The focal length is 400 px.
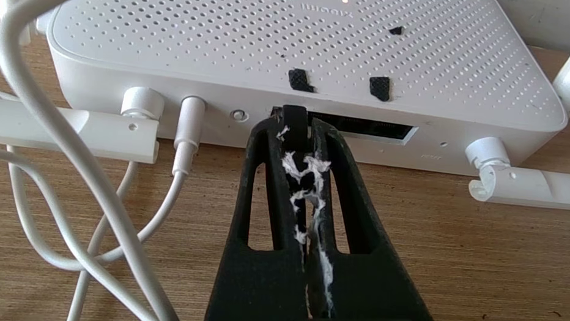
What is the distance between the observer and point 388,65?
0.159 m

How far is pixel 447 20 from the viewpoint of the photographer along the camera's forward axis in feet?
0.622

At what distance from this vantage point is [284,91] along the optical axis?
13.9cm

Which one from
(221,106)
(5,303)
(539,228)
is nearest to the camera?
(5,303)

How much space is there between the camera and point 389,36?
0.171 meters

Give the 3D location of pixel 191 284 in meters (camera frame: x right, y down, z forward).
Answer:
(-0.031, 0.040, 0.129)

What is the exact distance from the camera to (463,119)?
15.3 centimetres

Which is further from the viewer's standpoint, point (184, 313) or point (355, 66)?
point (355, 66)

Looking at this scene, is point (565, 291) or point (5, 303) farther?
point (565, 291)

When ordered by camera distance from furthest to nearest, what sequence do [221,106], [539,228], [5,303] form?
[539,228] > [221,106] > [5,303]

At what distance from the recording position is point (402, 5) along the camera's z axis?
0.615 ft

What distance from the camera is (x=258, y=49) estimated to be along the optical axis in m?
0.147

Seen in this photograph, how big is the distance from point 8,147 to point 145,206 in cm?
5.0

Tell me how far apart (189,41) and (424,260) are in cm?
12.0

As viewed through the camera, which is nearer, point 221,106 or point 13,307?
point 13,307

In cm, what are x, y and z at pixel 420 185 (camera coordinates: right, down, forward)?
(5.8, 1.1, 17.6)

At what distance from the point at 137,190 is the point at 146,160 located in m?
0.023

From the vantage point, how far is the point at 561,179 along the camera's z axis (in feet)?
0.519

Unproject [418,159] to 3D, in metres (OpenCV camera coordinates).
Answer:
(0.056, -0.001, 0.172)

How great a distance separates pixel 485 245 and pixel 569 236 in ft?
0.138

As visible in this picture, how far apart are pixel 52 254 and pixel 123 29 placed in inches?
3.12

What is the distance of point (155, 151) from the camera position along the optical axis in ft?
0.415

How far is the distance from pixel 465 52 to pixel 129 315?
0.168 meters
